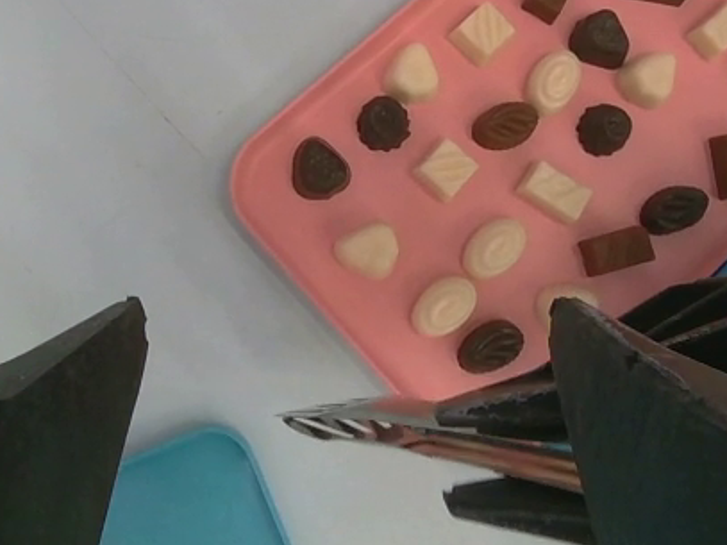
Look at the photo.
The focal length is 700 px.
Q: How far from the camera would you say the chocolate at (506, 125) is? Give it in cm. Tell me briefly.
A: Approximately 37.0 cm.
Q: What distance separates pixel (488, 213) from pixel (143, 9)? Give it in cm. Tell me briefly.
A: Close to 22.0 cm.
Q: Could you check if pixel (320, 488) is closer to the camera than 80 cm?
A: Yes
Q: Estimate how far from the lens pixel (361, 263) is. Give it in cm. Tell me briefly.
A: It's about 37.1 cm away.
Q: Compute the depth of pixel (488, 213) in camera coordinates. Give it in cm. Tell me briefly.
A: Maybe 38.2 cm.
Q: Distance of pixel (41, 333) from the lens? Give it in cm. Tell me briefly.
A: The camera is 36.3 cm from pixel (41, 333).
